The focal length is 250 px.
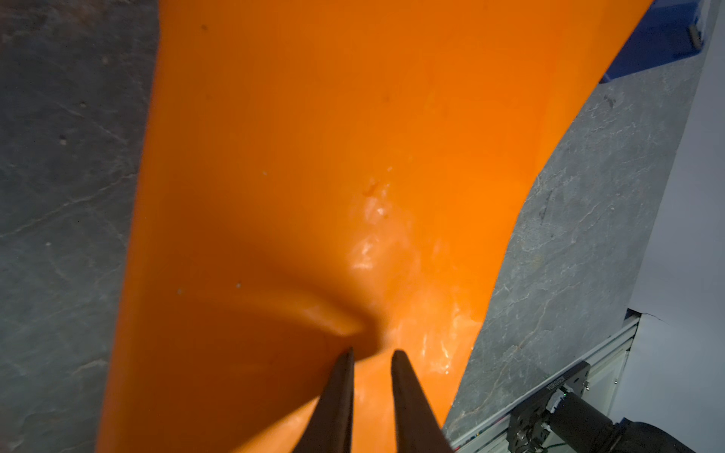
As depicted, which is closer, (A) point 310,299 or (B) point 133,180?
(A) point 310,299

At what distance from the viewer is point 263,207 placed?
66 millimetres

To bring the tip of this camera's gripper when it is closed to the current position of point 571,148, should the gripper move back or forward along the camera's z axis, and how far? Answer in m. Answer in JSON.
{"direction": "forward", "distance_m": 0.172}

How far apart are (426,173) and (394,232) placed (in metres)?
0.021

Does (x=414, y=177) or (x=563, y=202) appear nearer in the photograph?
(x=414, y=177)

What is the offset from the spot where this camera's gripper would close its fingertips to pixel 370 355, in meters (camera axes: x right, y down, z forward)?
(0.002, -0.004, 0.003)

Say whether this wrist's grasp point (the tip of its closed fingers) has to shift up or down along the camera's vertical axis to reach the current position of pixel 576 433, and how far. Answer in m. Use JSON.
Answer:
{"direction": "down", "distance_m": 0.216}

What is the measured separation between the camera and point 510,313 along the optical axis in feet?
0.937

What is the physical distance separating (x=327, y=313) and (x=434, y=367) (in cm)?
6.3

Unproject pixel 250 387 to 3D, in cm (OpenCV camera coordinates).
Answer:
(-3.4, 4.6, 7.5)

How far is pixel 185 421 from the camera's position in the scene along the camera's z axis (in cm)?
6.9

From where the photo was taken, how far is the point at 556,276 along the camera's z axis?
31.6 cm

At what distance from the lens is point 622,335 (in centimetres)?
50.6

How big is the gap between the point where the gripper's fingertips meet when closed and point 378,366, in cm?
0.8

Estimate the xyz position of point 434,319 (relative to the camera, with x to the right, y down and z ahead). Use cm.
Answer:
(2.9, 3.8, 10.9)

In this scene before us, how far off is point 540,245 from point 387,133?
0.285 metres

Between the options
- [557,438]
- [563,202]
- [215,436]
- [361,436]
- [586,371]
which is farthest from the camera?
[586,371]

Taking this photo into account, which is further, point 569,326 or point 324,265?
point 569,326

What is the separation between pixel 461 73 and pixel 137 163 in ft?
0.440

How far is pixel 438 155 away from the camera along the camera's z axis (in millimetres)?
82

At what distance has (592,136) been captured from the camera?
281 millimetres

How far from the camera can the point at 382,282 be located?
0.298ft

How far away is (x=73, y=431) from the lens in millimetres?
124

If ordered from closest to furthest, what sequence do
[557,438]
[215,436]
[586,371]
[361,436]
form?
[215,436] → [361,436] → [557,438] → [586,371]

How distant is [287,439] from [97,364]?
4.28 inches

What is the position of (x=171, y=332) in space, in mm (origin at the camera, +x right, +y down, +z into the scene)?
(-48, 25, 63)

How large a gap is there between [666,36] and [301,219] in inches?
11.94
